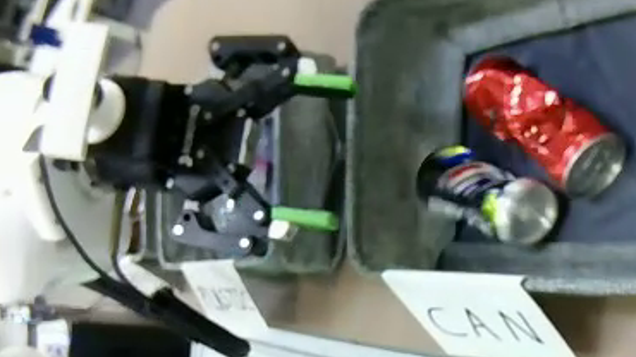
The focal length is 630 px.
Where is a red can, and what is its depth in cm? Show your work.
Pixel: (507, 102)
Edge pixels: (524, 148), (564, 98)
Apparent span = sqrt((564 - 524)**2 + (148 - 98)**2) = 64 px
Actual span ~ 4.4 cm
Distance = focal length * actual span / apparent span = 630 * 4.4 / 64 = 43.3 cm
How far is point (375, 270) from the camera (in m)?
0.48
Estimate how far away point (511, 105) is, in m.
0.43
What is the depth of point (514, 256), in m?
0.46
